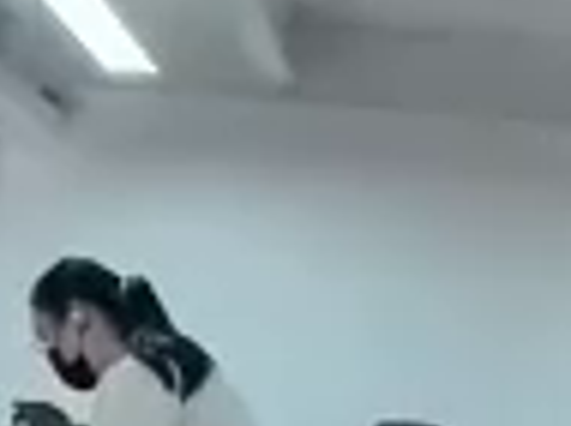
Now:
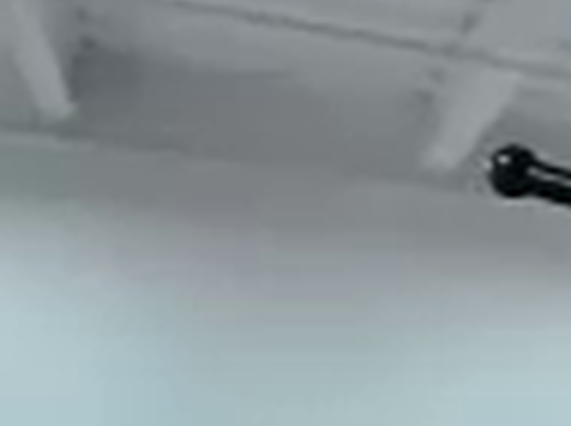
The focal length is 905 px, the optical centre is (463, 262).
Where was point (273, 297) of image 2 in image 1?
[490, 246]
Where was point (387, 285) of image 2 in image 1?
out of view
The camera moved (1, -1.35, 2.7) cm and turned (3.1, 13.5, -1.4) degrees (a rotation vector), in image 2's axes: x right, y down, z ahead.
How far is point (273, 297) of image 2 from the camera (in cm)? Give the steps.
In image 1: (490, 246)
Lens distortion: small
Without the rotation = (490, 246) rotated by (-3.1, -13.5, 1.4) degrees = (274, 293)
Disparity in y = 293 - 297 = -4 px, too small to triangulate
Depth by eye ≈ 376.5 cm
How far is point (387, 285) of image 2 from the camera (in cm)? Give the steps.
In image 1: out of view, so can't triangulate
Depth by eye ≈ 389.0 cm
